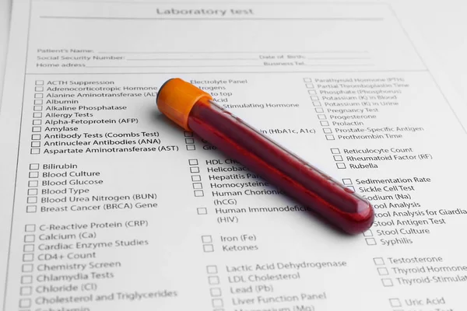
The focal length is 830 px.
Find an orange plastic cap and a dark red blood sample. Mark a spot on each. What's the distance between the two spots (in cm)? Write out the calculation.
Orange plastic cap: pixel (179, 100), depth ≈ 33.8 cm
Dark red blood sample: pixel (282, 168), depth ≈ 31.9 cm
Gap in the image plane ≈ 4.9 cm
Depth gap = 33.8 - 31.9 = 1.9 cm
Straight-line distance = sqrt(gap in the image plane^2 + depth gap^2) = sqrt(4.9^2 + 1.9^2) = 5.3 cm
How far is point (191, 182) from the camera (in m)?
0.326
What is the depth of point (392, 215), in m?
0.322
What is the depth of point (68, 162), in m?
0.326
